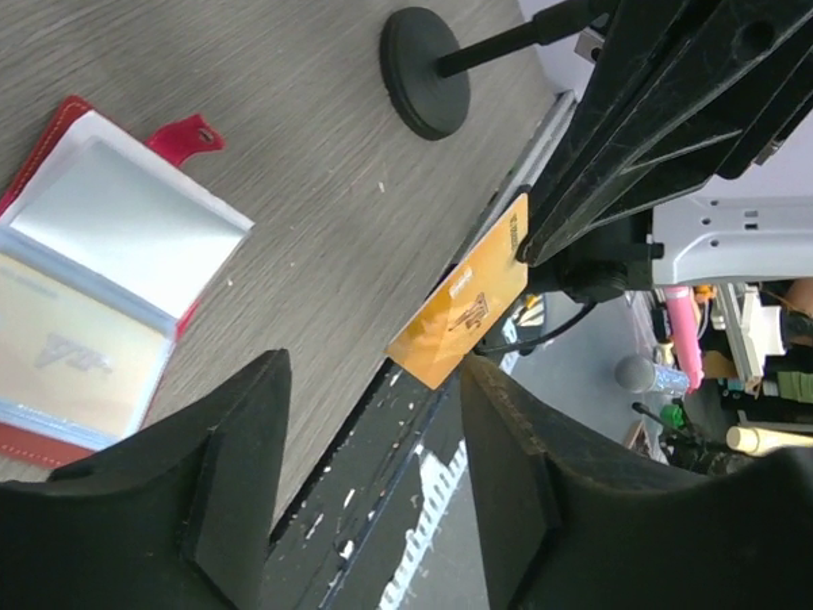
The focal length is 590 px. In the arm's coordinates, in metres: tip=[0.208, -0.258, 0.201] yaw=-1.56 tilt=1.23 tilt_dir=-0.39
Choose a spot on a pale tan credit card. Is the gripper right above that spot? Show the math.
Pale tan credit card: at (38, 346)
Going straight down, the gripper lands at: (89, 374)
Gap right in the picture ≈ -0.022 m
Gap up in the picture ≈ 0.011 m
Picture right, in the arm's axes = (cos(yaw), sin(yaw)) = (cos(-1.56), sin(-1.56)) = (0.011, -1.000)
Picture up, in the arm's axes = (-sin(yaw), cos(yaw)) = (1.000, 0.011)
Move = gap right × picture right + gap up × picture up = -0.022 × (0.011, -1.000) + 0.011 × (1.000, 0.011) = (0.011, 0.022) m
Target = tip + move = (0.208, -0.258) + (0.011, 0.022) = (0.219, -0.236) m
Length of the move = √(0.011² + 0.022²) = 0.025 m
Lined up (within 0.02 m)? 0.025 ≥ 0.02, so no
